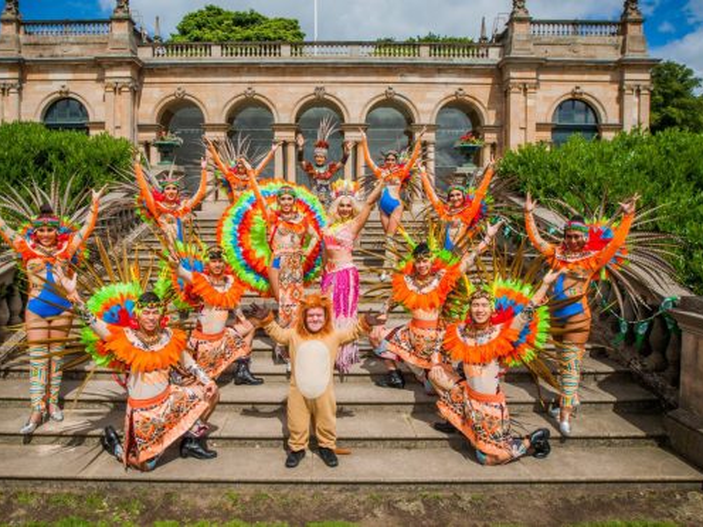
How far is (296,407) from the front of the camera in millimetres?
4160

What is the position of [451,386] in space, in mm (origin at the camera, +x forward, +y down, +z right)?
(4520, 1166, 942)

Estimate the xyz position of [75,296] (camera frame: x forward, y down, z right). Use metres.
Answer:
(3.75, 0.28, -2.29)

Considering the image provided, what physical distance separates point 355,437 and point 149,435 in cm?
189

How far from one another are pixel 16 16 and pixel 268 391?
2492cm

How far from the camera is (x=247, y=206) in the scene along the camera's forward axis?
6.07 m

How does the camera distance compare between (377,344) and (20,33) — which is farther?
(20,33)

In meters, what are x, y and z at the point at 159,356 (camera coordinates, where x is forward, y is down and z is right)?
(3.92, 0.80, -1.65)

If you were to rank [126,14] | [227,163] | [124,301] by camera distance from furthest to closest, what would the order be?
[126,14] > [227,163] > [124,301]

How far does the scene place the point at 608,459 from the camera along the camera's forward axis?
14.9 feet

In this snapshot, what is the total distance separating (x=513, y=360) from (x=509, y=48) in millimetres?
21139

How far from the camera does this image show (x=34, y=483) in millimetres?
3967

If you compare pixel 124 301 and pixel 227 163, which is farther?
pixel 227 163

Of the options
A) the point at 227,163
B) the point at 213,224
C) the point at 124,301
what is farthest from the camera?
the point at 213,224

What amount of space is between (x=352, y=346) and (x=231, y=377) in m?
1.55

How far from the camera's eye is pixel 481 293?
13.9ft

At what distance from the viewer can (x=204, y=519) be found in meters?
3.66

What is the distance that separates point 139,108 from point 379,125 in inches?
453

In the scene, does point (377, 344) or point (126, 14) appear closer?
point (377, 344)

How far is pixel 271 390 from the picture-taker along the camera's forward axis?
529 centimetres

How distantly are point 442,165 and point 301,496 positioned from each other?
21549 millimetres

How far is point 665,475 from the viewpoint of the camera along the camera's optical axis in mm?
4353

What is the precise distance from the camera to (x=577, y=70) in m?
22.4
